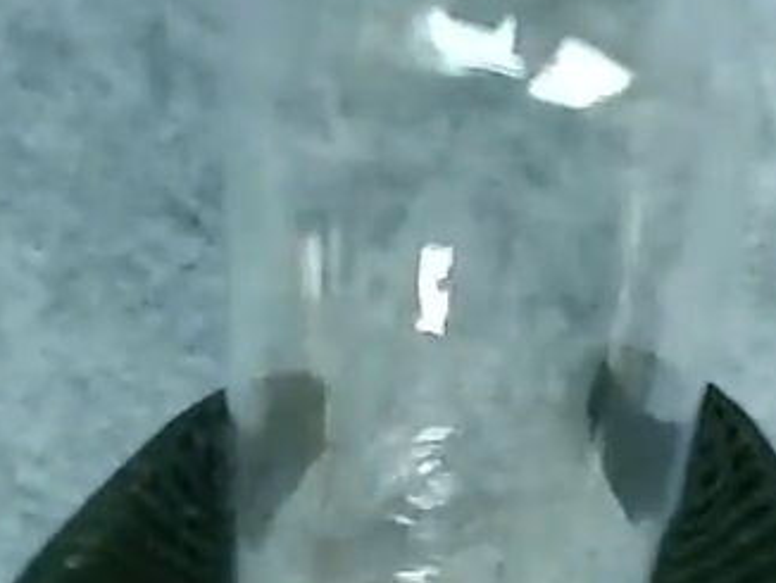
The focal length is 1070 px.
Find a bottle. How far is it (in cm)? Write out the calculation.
Position in the image: (486, 84)
Edges: (227, 190), (736, 190)
Apparent size = 736 − 227 = 509 px
Real size ≈ 5.1 cm
Depth = focal length × real size / apparent size = 1070 × 5.1 / 509 = 10.7 cm
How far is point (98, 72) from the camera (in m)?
0.11
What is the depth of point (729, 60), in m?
0.10
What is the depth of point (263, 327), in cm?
11.3
